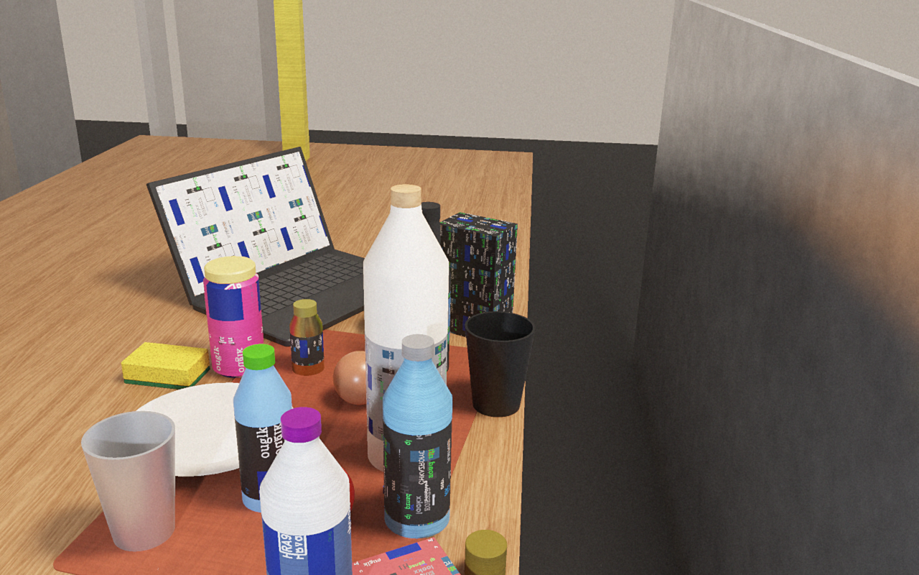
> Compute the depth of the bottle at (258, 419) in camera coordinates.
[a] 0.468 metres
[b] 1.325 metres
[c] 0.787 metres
[c]
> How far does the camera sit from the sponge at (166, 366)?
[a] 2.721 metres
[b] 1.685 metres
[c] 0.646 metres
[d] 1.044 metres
[d]
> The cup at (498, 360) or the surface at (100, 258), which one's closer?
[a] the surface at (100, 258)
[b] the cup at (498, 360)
[b]
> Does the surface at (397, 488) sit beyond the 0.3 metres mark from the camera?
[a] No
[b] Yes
[b]
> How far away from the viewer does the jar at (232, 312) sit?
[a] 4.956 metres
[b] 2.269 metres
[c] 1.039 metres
[c]
